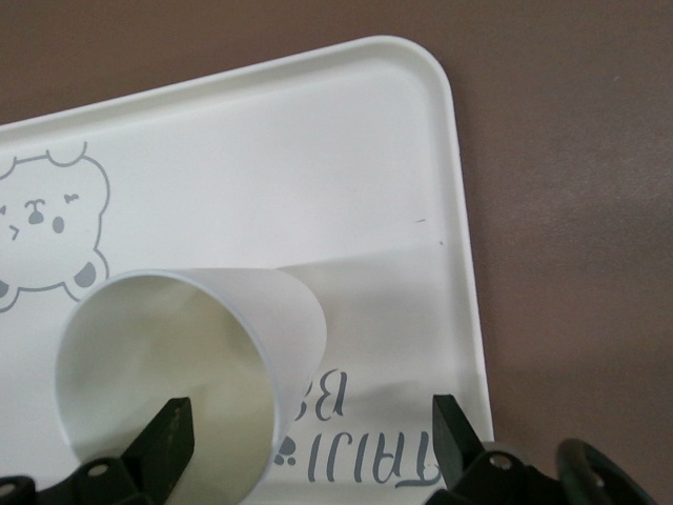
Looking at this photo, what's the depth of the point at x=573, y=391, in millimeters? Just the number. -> 166
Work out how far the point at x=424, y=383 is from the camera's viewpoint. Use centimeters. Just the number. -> 17.7
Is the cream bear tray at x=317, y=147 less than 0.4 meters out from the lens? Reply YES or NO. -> YES
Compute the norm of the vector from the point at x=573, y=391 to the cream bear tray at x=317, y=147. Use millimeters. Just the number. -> 152
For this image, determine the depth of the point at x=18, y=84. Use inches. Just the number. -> 9.2
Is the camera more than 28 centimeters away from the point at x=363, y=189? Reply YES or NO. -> NO
